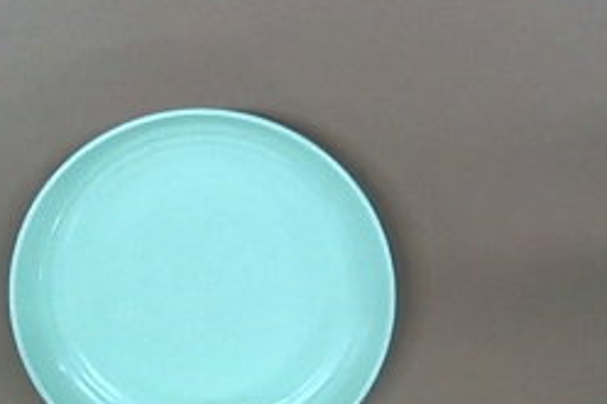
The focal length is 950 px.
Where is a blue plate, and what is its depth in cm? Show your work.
Position in the image: (204, 287)
Endpoints: (11, 295), (392, 295)
Size in pixels = 392 - 11 = 381 px
True size: about 19.7 cm
Distance from the camera = focal length * true size / size in pixels = 950 * 19.7 / 381 = 49.1 cm
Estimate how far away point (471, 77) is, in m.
0.497
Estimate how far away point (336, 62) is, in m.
0.496
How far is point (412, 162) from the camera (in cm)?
50.4
